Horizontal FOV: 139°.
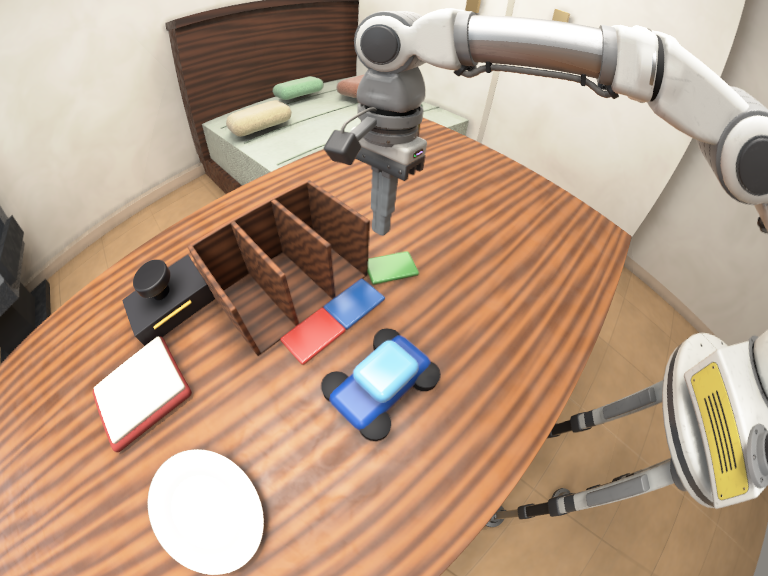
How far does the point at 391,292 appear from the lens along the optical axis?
0.552m

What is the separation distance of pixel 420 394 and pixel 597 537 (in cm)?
127.5

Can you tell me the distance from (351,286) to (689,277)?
2.257m

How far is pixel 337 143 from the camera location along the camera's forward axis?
0.847ft

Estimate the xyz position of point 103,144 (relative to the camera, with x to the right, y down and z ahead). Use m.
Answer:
(-1.862, -0.952, 1.364)

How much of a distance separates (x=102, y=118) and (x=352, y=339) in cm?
224.8

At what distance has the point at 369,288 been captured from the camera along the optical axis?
54.3 cm

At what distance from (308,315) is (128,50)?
2.188 metres

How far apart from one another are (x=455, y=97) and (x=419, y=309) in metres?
1.836

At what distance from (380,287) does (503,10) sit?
1.777 meters

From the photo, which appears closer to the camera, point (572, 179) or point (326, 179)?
point (326, 179)

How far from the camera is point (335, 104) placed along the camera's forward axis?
184.4 cm

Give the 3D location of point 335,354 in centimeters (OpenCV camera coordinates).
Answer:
(-7.4, 10.1, 47.3)

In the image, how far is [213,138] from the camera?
1.648 metres

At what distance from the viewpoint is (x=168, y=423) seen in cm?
37.3

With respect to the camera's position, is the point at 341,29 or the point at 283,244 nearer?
the point at 283,244

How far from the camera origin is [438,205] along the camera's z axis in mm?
715

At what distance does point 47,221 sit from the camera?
49.62 inches

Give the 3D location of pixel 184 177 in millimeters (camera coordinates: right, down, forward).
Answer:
(-1525, -845, 1993)

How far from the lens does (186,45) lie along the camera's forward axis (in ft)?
4.044

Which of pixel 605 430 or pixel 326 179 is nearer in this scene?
pixel 326 179

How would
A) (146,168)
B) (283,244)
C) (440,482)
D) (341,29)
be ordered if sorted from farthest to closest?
(341,29) > (146,168) > (283,244) > (440,482)

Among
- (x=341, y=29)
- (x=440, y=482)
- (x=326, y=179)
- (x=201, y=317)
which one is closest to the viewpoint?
(x=440, y=482)
